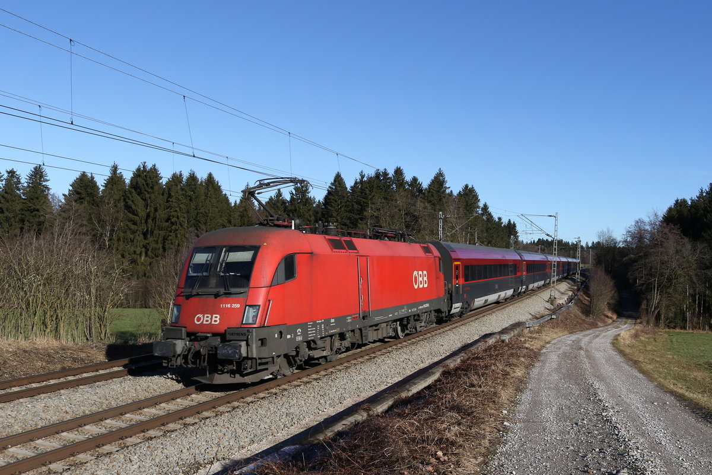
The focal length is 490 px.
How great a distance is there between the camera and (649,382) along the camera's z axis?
41.0 feet

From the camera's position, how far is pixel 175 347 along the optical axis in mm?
9617

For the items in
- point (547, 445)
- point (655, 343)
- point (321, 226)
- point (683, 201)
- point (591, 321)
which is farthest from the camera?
point (683, 201)

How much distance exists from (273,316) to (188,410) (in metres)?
2.33

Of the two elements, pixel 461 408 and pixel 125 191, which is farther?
pixel 125 191

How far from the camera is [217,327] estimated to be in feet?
31.6

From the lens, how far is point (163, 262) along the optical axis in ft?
134

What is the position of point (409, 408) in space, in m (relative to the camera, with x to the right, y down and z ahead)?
(0.94, 3.00, 8.51)

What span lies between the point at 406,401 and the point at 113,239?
45.5 metres

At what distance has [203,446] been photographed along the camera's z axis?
719cm

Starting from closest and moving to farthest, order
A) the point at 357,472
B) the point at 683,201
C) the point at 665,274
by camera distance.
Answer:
the point at 357,472, the point at 665,274, the point at 683,201

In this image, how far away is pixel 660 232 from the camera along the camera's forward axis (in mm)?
53250

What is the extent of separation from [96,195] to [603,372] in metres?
52.0

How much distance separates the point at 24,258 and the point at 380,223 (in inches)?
1557

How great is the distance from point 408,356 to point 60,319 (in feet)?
34.8

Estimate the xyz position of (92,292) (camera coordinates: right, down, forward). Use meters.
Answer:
(-8.69, 1.82, 16.00)

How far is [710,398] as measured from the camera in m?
11.6

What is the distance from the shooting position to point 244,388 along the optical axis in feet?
34.4

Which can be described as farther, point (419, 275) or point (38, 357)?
point (419, 275)

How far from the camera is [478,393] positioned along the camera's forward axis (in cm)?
961

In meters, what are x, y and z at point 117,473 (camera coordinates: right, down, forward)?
(-3.05, 3.02, 6.21)

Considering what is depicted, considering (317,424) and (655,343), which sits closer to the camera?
(317,424)

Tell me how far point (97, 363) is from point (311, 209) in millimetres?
48668
